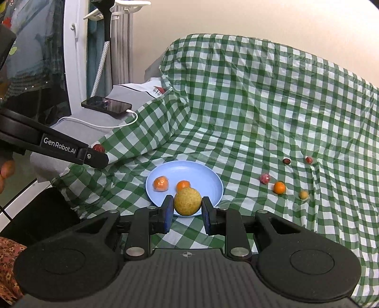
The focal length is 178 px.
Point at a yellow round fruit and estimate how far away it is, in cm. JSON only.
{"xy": [187, 201], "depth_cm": 13.3}
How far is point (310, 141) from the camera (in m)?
0.631
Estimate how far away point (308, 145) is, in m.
0.634
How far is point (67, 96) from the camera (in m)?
0.945
